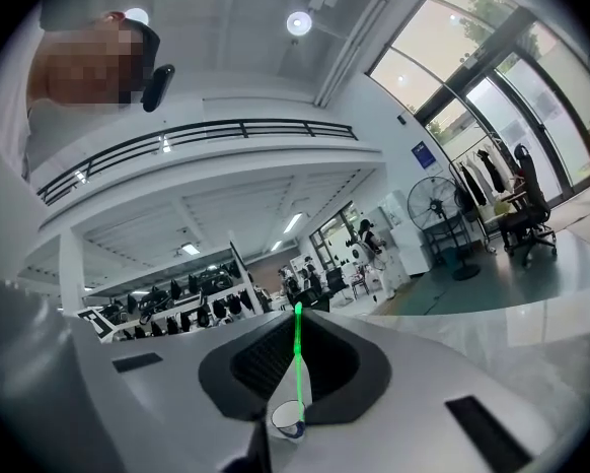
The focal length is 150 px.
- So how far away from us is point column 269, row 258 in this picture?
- 4.878 m
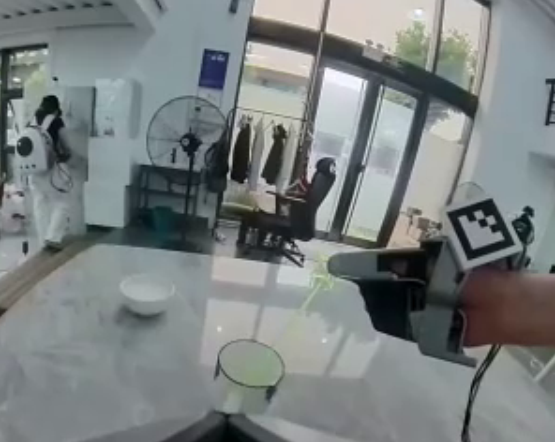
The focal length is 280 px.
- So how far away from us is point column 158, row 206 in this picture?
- 3.168 m
